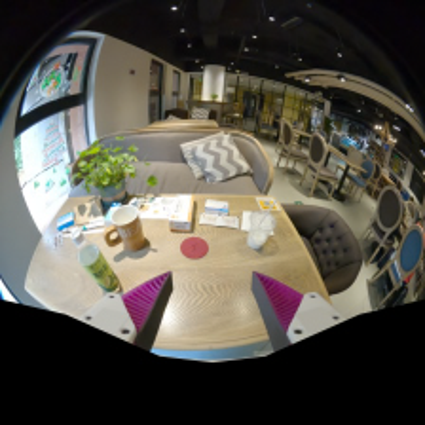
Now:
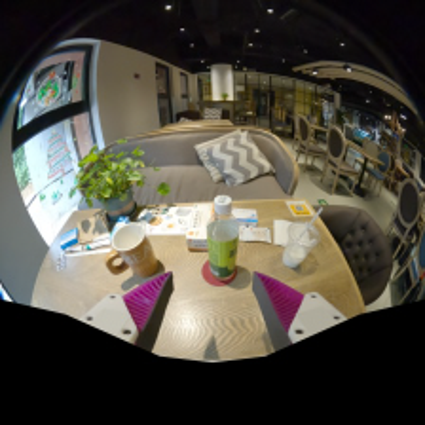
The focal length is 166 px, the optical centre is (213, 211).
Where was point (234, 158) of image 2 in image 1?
[215, 158]
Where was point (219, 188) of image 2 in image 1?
[199, 184]
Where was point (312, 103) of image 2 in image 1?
[300, 109]
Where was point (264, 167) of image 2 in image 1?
[243, 168]
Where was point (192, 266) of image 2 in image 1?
[173, 243]
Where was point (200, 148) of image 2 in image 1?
[185, 147]
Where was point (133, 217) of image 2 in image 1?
[125, 203]
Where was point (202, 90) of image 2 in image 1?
[192, 89]
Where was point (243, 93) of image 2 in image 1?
[233, 95]
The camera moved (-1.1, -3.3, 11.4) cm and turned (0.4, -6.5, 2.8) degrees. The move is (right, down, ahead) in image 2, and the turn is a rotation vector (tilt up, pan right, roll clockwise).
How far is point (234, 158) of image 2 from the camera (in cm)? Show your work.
Match in image 1: (215, 158)
Lens distortion: small
Corrected for the turn = (215, 158) rotated by (-0.4, 6.5, -2.8) degrees = (231, 158)
Disparity in x = 231 - 234 = -3 px, too small to triangulate
Depth by eye ~ 118.3 cm
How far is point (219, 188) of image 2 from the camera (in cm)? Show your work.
Match in image 1: (199, 184)
Lens distortion: small
Corrected for the turn = (199, 184) rotated by (-0.4, 6.5, -2.8) degrees = (217, 186)
Disparity in x = 217 - 219 = -2 px, too small to triangulate
Depth by eye ~ 117.3 cm
